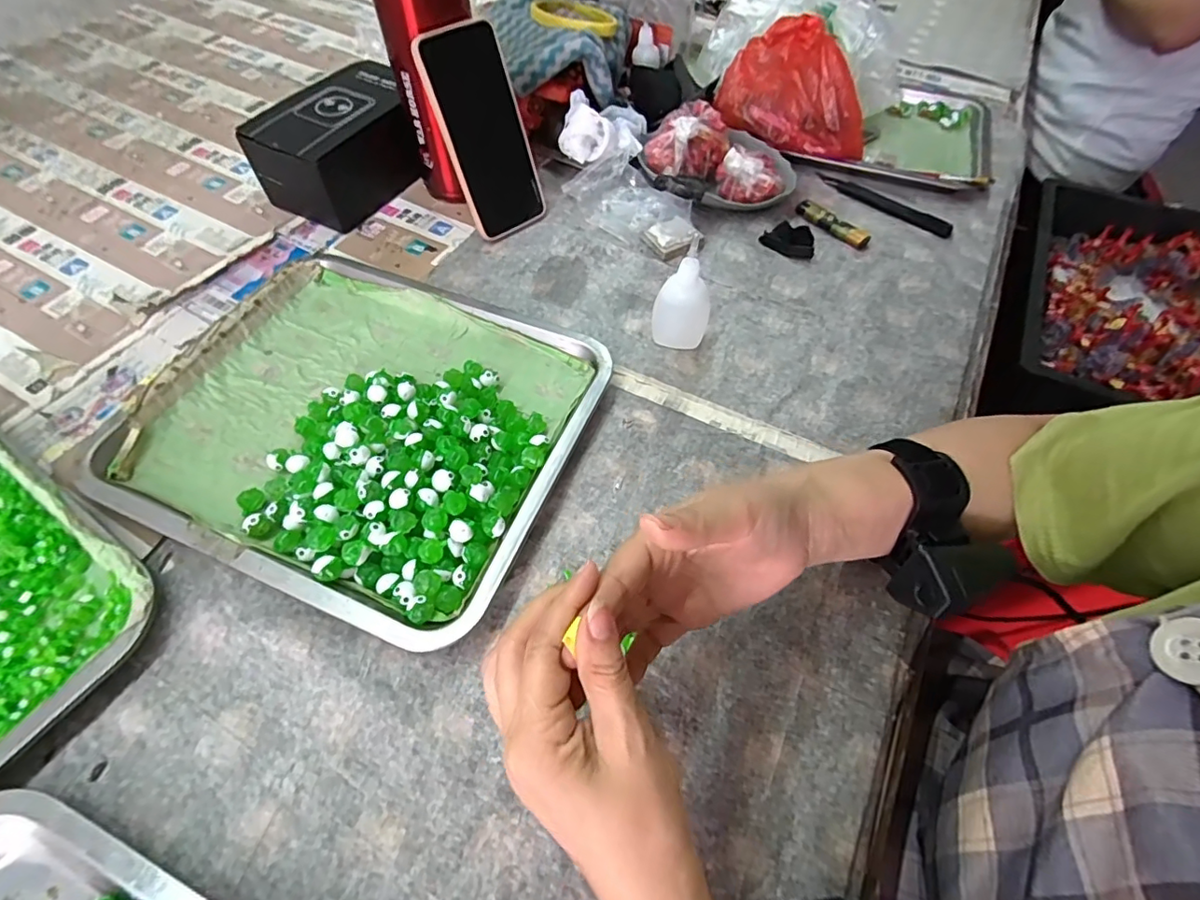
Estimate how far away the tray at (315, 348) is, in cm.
39.1
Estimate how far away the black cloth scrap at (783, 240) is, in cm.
52.5
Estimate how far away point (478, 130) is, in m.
0.478
